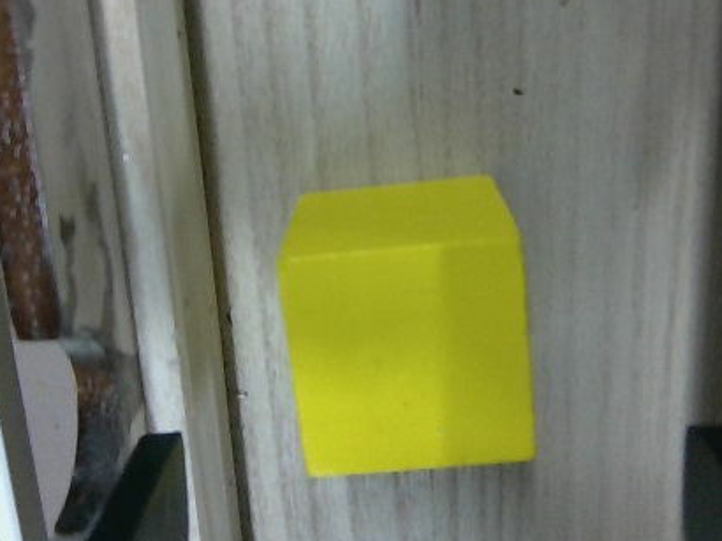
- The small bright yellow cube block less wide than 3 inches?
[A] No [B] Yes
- [B] Yes
